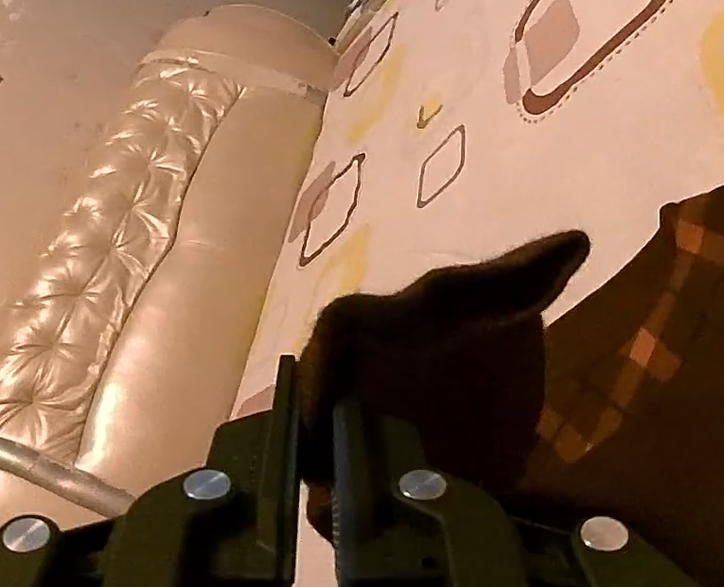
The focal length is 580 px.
What's the depth to pixel (x=320, y=255)? (in centimetres) Tell me briefly. The depth of pixel (x=320, y=255) is 107.0 cm.
Camera-to-pixel (x=240, y=535) range? (in centimetres) Tell me briefly. The camera sees pixel (x=240, y=535) at a depth of 7.5 cm.
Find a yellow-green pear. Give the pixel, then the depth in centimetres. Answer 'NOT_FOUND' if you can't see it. NOT_FOUND
At which pixel can you see a cream tufted headboard, and how far away, in centimetres? Answer 'NOT_FOUND' if you can't see it. (x=91, y=297), 120.6 cm
